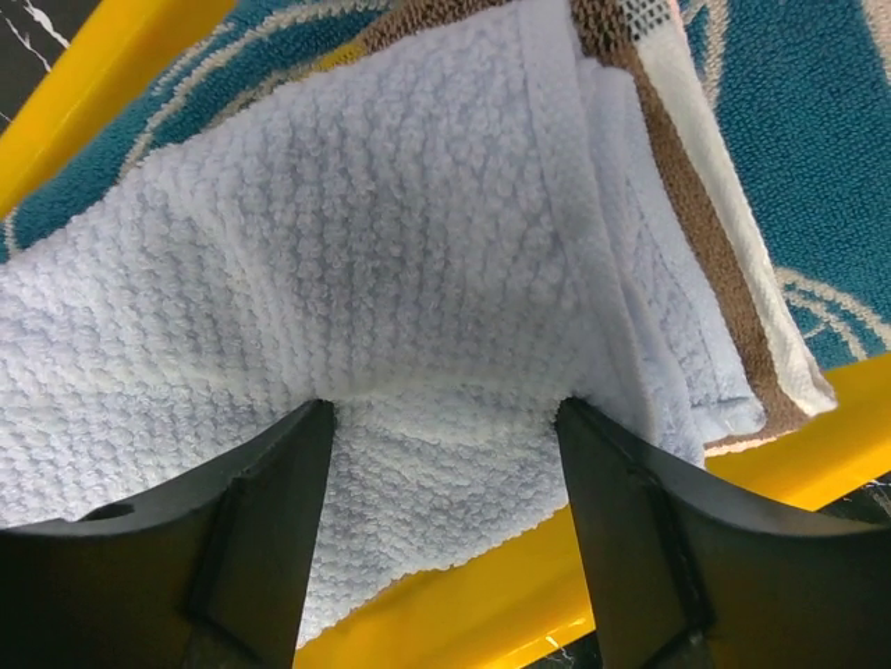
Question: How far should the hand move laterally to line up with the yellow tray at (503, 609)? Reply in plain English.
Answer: Taken left-right from the claw, the yellow tray at (503, 609) is located 2.4 cm right.

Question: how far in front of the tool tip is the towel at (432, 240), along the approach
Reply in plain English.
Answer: Ignoring sideways offset, the towel at (432, 240) is ahead of the fingertips along the gripper's axis by 1.3 cm.

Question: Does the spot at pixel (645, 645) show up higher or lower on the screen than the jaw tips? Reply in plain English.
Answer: The spot at pixel (645, 645) is lower in the shot.

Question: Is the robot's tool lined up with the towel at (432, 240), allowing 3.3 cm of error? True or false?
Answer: false

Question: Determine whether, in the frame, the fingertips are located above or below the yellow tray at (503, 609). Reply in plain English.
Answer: The fingertips appear above the yellow tray at (503, 609) in the frame.

